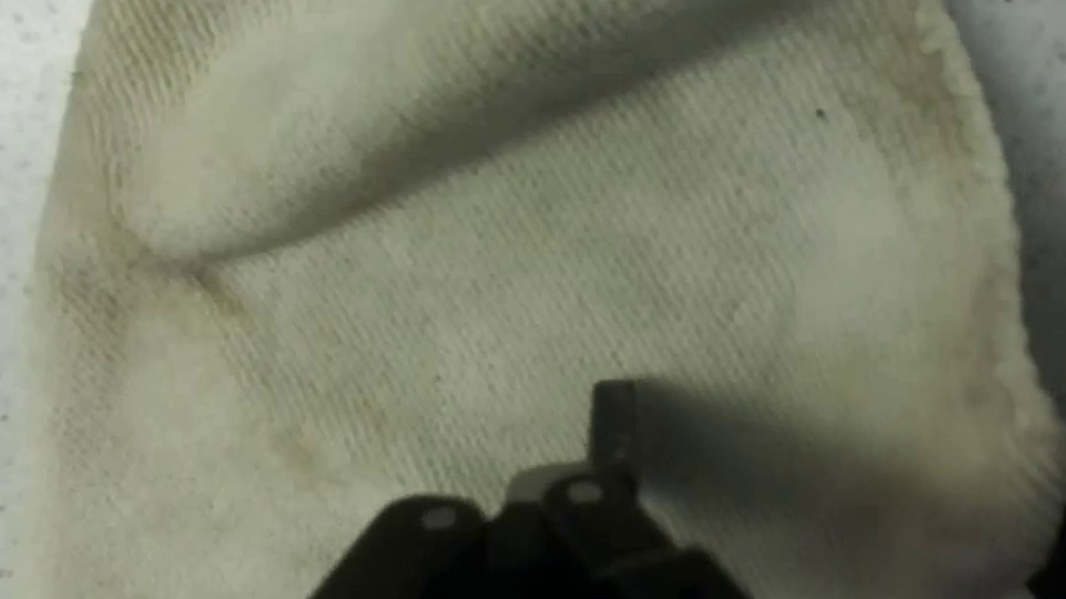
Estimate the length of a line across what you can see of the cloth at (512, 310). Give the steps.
Actual size ≈ 18.1 cm
Endpoints: (30, 310), (1019, 310)
Apparent size = 1019 − 30 = 989 px
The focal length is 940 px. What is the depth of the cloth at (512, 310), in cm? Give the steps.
Depth = focal length × actual size / apparent size = 940 × 18.1 / 989 = 17.2 cm
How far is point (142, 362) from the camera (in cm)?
18.7
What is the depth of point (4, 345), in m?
0.204
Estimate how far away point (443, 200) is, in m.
0.168
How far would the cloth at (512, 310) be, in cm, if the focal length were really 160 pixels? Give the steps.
Depth = focal length × actual size / apparent size = 160 × 18.1 / 989 = 2.9 cm
